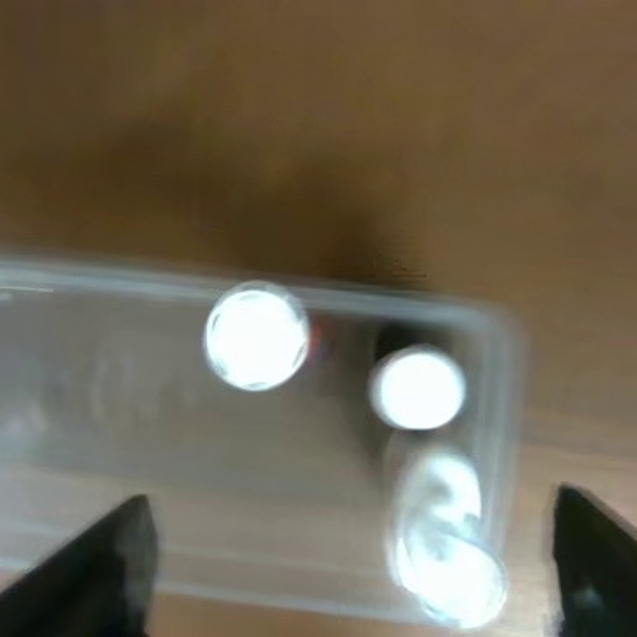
[request] The white cap at (416, 390) within 28 centimeters of the fingers' ends? Reply YES or NO.
[reply] YES
